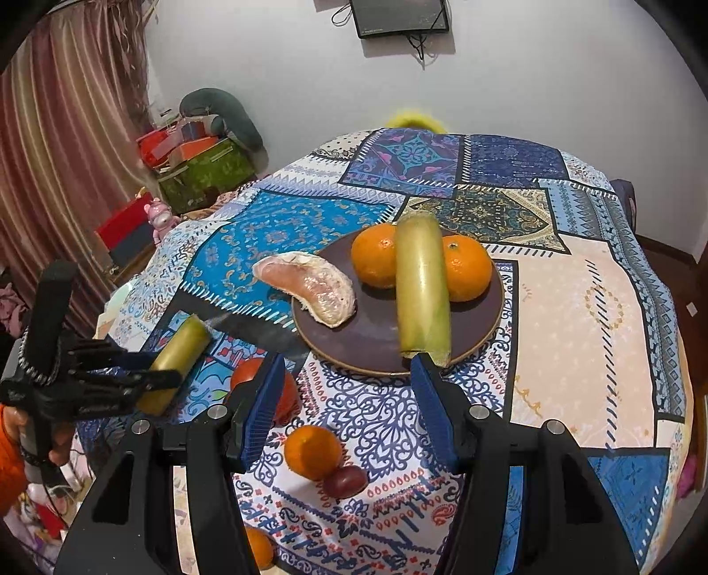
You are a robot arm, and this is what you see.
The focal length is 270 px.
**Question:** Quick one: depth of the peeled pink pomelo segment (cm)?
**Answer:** The distance from the camera to the peeled pink pomelo segment comes out to 24.7 centimetres.

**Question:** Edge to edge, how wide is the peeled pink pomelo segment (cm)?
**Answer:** In reality, the peeled pink pomelo segment is 4.5 centimetres wide.

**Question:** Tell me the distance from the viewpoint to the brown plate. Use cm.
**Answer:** The range from the camera to the brown plate is 21.8 centimetres.

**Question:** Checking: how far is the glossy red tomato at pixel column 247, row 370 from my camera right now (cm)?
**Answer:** Along the camera's viewing axis, the glossy red tomato at pixel column 247, row 370 is 18.3 centimetres out.

